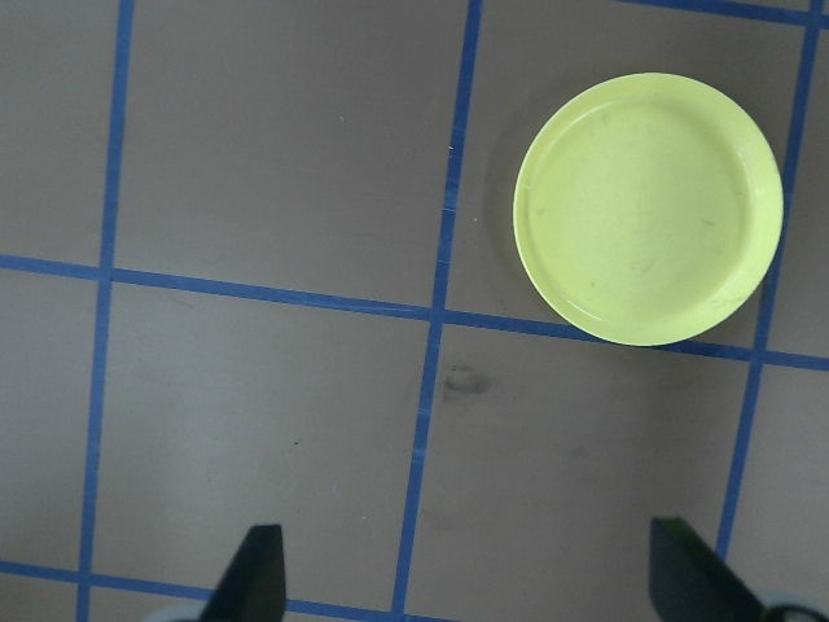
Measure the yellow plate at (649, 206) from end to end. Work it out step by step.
Physical size ≈ 18.6 cm
Opposite edges: (647, 74), (647, 344)
Size in the image = 344 - 74 = 270 px
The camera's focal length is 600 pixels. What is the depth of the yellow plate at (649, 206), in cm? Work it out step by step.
Depth = focal length * physical size / size in the image = 600 * 18.6 / 270 = 41.3 cm
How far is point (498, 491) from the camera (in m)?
0.452
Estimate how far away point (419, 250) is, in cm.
43.3
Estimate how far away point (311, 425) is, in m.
0.448
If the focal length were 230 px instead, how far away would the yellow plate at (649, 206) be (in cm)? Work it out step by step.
Depth = focal length * physical size / size in the image = 230 * 18.6 / 270 = 15.8 cm
